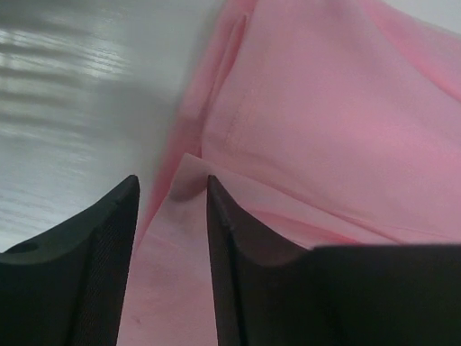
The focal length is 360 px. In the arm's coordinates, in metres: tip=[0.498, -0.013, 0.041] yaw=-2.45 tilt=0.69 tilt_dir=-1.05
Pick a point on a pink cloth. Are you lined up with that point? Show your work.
Pink cloth: pixel (329, 103)
Going straight down, the gripper lands at: (165, 164)
Offset right in the picture ~ 0.082 m
Offset up in the picture ~ 0.030 m
Picture right, in the arm's axes = (cos(yaw), sin(yaw)) = (cos(-2.45), sin(-2.45)) = (-0.770, -0.638)
Picture up, in the arm's axes = (-sin(yaw), cos(yaw)) = (0.638, -0.770)
Move = offset right * picture right + offset up * picture up = 0.082 * (-0.770, -0.638) + 0.030 * (0.638, -0.770) = (-0.044, -0.075) m
Goal = tip + move = (0.498, -0.013) + (-0.044, -0.075) = (0.454, -0.088) m
Distance to move = sqrt((-0.044)**2 + (-0.075)**2) = 0.087 m
Lined up (within 0.02 m)? 0.087 >= 0.02, so no
